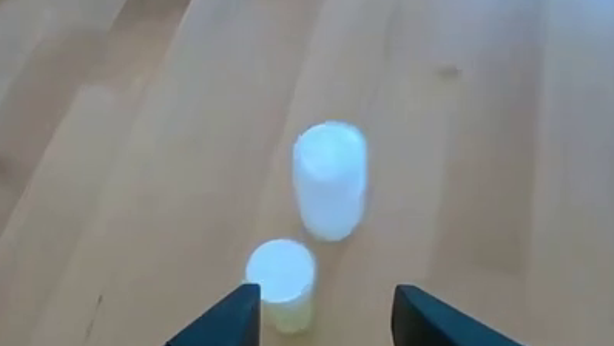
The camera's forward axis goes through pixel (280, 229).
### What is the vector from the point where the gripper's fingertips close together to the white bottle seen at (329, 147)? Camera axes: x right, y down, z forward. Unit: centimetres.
1.1, -5.4, 10.6

